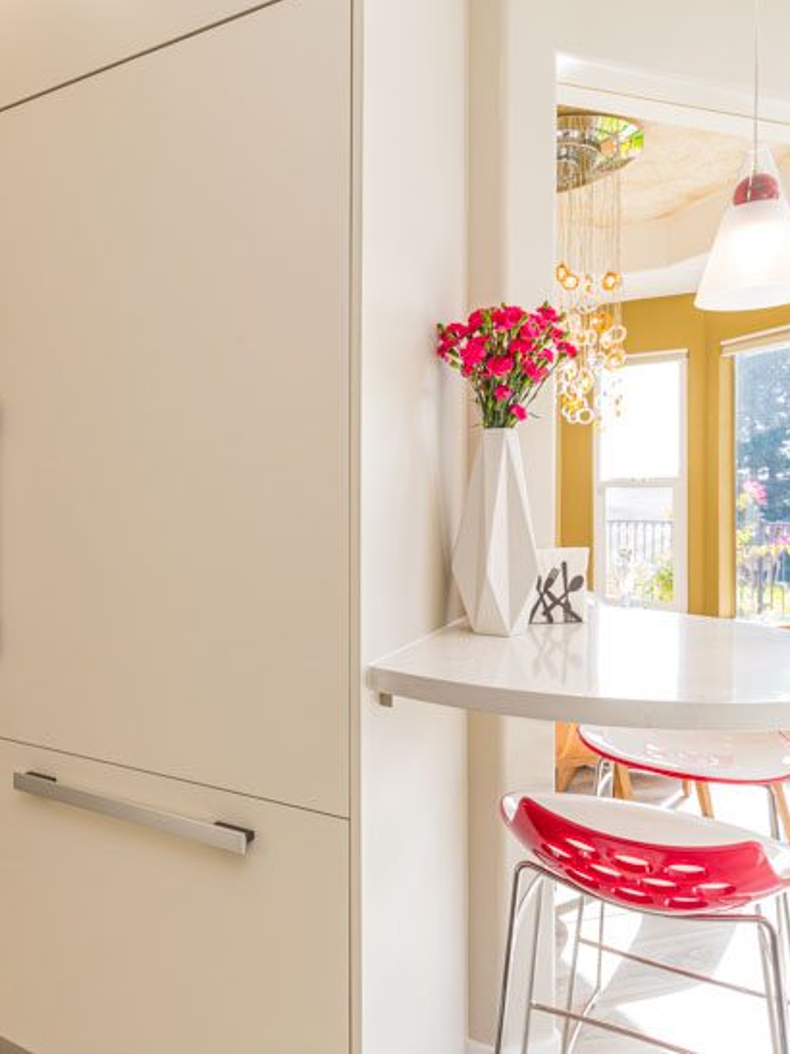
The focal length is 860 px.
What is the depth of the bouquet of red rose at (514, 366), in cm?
168.2
